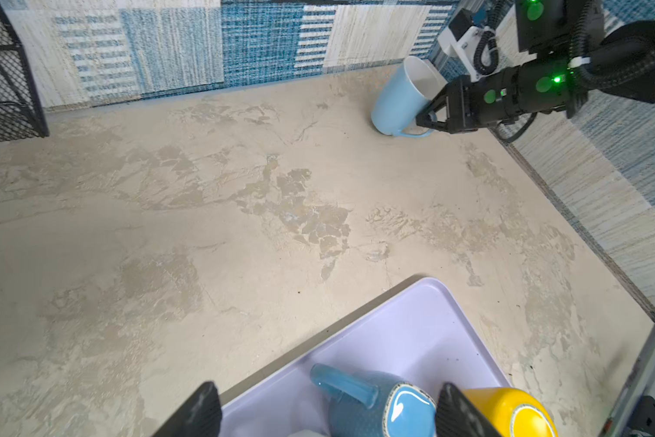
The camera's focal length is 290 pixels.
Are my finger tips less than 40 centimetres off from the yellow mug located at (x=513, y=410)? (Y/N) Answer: Y
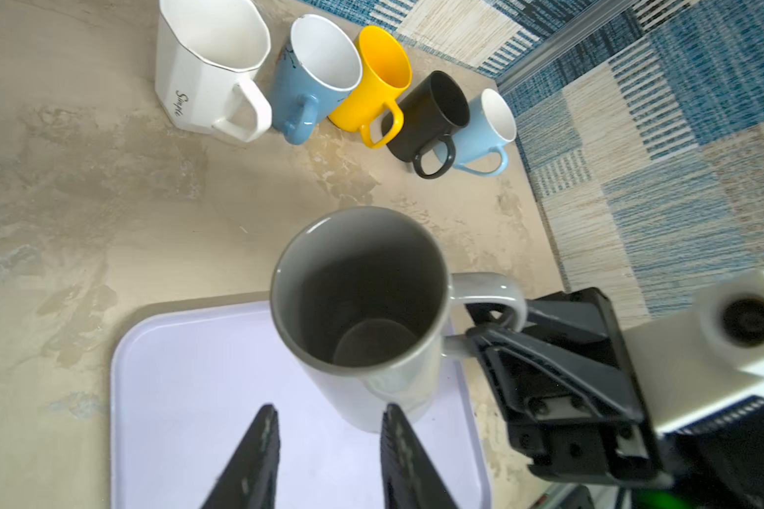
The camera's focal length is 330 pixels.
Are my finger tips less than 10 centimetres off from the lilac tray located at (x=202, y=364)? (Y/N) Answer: N
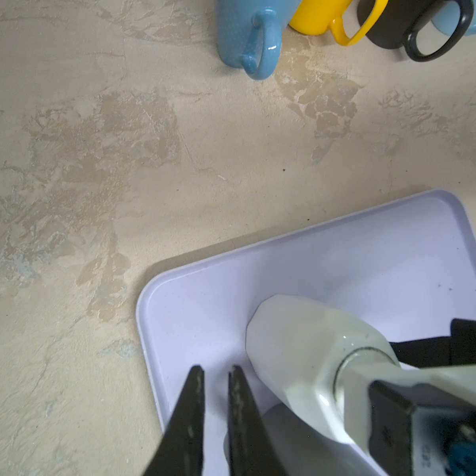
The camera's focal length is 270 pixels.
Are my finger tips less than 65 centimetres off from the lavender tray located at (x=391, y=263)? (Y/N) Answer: Y
